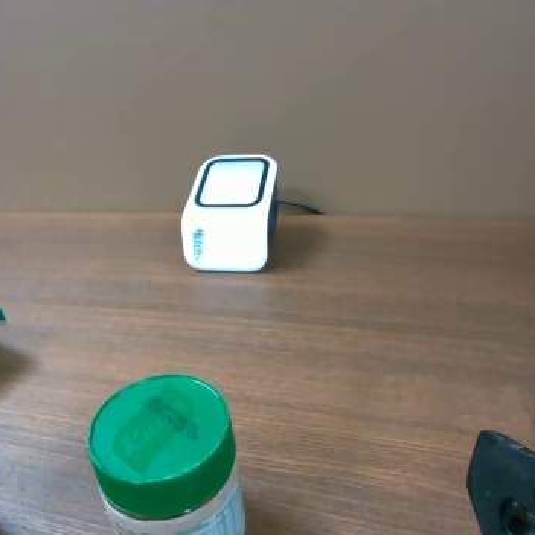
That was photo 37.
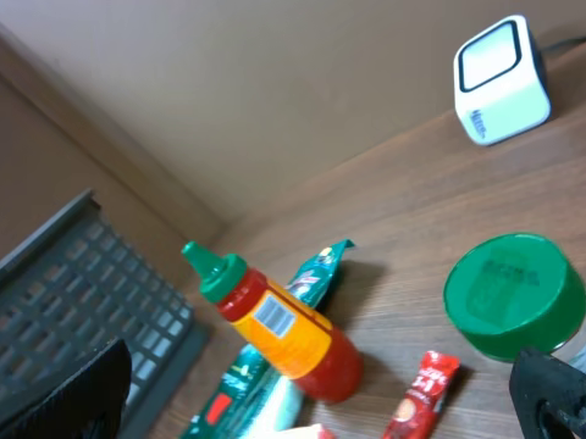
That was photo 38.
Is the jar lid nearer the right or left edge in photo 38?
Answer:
right
